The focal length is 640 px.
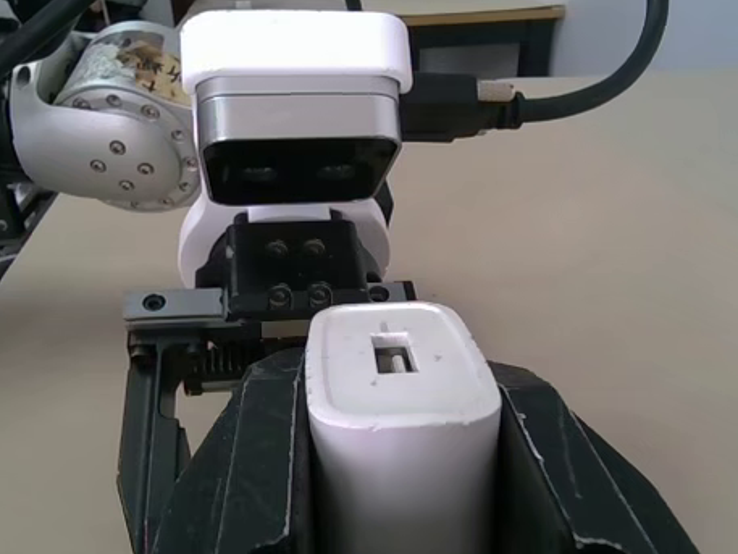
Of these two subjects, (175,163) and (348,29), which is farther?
(175,163)

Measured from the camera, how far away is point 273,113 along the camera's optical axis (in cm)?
12.3

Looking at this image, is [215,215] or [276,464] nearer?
[276,464]

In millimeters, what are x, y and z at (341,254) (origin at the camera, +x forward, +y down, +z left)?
(165, -6, 7)

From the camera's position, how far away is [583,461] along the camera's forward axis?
0.066m

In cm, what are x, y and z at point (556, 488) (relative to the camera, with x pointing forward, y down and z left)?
(6.2, 2.1, -1.8)

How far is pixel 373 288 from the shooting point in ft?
0.545

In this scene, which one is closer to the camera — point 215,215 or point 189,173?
point 215,215

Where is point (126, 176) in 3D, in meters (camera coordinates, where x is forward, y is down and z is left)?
(0.231, -0.037, 0.089)

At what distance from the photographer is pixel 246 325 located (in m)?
0.154

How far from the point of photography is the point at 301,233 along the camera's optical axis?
0.167 metres

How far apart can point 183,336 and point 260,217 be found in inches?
1.48

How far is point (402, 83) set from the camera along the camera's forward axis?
131 mm

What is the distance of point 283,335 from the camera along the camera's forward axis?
15.7cm

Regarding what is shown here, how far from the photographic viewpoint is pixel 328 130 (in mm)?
126

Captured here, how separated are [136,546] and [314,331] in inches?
2.59

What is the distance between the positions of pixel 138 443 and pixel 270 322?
4.1 centimetres

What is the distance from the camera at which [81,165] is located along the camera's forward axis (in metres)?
0.230

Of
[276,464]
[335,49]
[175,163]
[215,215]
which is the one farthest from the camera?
[175,163]

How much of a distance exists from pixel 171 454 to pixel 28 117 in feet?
0.503

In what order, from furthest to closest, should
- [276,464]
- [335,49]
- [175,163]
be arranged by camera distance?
[175,163], [335,49], [276,464]

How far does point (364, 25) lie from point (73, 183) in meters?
0.156
